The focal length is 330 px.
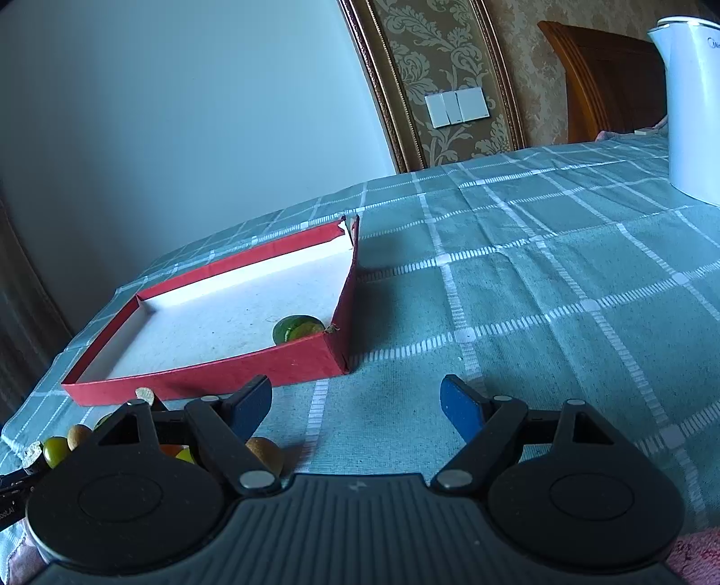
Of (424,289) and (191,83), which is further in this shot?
(191,83)

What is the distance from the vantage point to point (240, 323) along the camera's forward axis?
0.998 ft

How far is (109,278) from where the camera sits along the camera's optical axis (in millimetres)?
868

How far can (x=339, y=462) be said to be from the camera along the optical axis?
0.15 m

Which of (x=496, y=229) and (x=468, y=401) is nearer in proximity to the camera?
(x=468, y=401)

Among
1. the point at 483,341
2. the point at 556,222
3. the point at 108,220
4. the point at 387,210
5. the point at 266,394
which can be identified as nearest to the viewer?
the point at 266,394

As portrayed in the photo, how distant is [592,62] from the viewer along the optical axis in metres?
0.67

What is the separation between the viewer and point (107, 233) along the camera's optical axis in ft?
2.65

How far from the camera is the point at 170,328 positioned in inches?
13.46

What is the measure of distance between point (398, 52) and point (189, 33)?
1.869ft

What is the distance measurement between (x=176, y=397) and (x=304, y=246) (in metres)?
0.21

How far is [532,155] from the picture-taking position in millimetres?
497

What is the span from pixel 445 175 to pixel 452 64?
1.497 ft

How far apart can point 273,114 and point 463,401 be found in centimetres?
87.6

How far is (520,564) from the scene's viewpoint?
33 millimetres

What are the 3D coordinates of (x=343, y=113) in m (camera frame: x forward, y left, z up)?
(0.795, 0.035, 0.495)

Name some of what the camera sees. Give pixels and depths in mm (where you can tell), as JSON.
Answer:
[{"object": "white kettle", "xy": [693, 104]}, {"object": "green fruit", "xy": [297, 327]}, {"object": "red tray", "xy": [252, 367]}, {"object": "wooden headboard", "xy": [603, 77], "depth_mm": 686}]

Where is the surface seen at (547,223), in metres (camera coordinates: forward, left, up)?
(0.289, -0.189, 0.076)
